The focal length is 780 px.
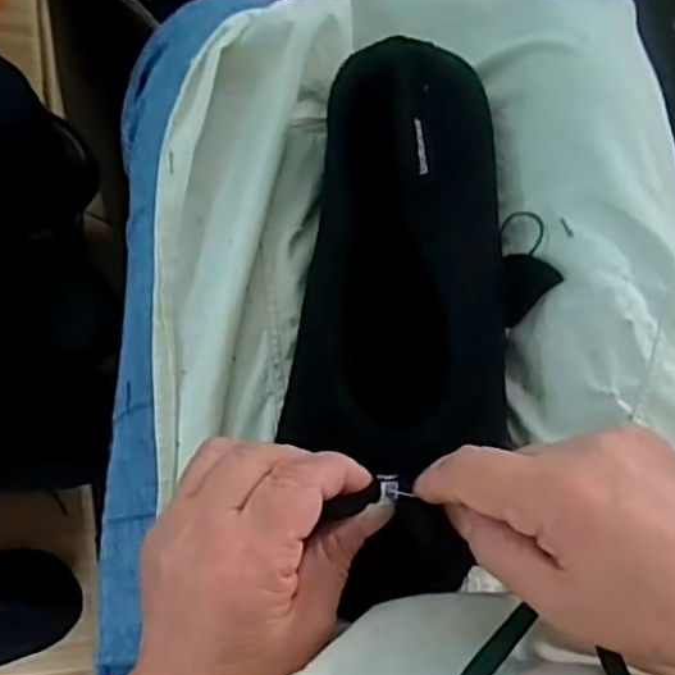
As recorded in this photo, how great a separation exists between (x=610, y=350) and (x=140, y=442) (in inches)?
9.13

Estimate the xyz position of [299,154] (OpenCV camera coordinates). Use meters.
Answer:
(-0.017, -0.083, 0.369)

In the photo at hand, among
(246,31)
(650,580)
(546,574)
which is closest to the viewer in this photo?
(650,580)

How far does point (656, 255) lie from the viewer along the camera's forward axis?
0.369 metres

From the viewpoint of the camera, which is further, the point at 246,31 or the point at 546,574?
the point at 246,31

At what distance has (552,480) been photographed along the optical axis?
0.255 m

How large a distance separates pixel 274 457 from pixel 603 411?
168mm

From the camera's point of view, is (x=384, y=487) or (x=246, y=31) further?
(x=246, y=31)

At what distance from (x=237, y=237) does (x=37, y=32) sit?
0.286 meters

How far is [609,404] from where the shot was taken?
0.366 m

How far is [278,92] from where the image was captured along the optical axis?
0.360m

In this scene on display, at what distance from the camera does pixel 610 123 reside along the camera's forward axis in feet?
1.230

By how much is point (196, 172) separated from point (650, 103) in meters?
0.224

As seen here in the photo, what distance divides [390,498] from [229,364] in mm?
101

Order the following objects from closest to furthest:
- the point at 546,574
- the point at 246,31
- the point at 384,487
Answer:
the point at 546,574 → the point at 384,487 → the point at 246,31

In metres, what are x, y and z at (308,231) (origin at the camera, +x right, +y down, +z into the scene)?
(-0.013, -0.049, 0.370)

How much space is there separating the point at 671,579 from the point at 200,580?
0.160 meters

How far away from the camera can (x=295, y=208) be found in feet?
1.212

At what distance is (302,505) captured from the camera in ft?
0.915

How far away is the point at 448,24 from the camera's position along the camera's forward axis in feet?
1.277

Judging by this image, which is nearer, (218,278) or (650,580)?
(650,580)

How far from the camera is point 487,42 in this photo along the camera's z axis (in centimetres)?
38.5

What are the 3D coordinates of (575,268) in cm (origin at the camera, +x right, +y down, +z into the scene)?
(11.3, -3.2, 36.7)
